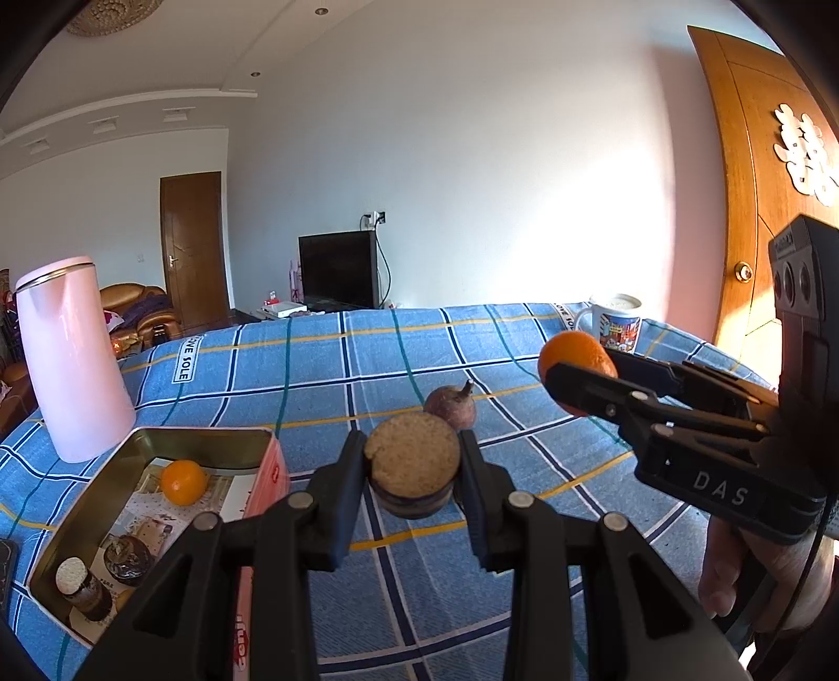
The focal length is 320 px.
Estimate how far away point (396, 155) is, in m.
1.505
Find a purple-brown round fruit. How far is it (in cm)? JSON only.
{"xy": [450, 403], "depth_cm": 27.4}
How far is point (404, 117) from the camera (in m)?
1.376
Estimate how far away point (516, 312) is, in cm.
51.4
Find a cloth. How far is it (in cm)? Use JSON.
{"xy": [409, 606], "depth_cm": 13.6}
